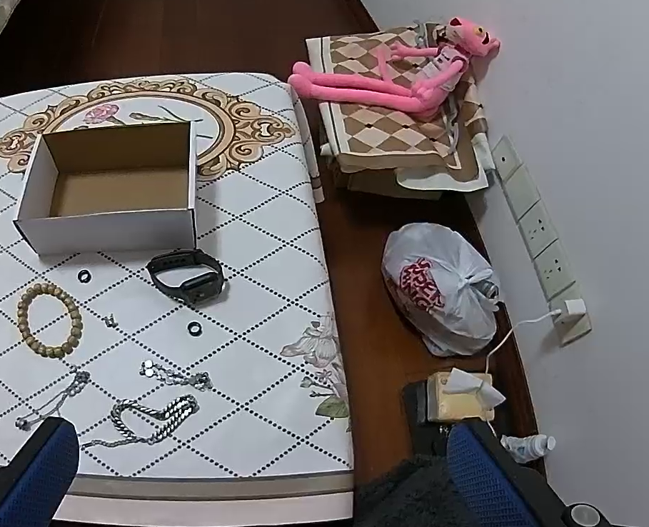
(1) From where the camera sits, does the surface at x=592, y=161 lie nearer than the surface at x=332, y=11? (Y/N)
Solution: Y
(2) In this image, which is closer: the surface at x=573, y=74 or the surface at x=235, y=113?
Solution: the surface at x=235, y=113
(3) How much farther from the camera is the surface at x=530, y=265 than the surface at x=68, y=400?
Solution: 49.2 centimeters
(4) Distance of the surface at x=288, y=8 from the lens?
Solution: 150.0 centimeters
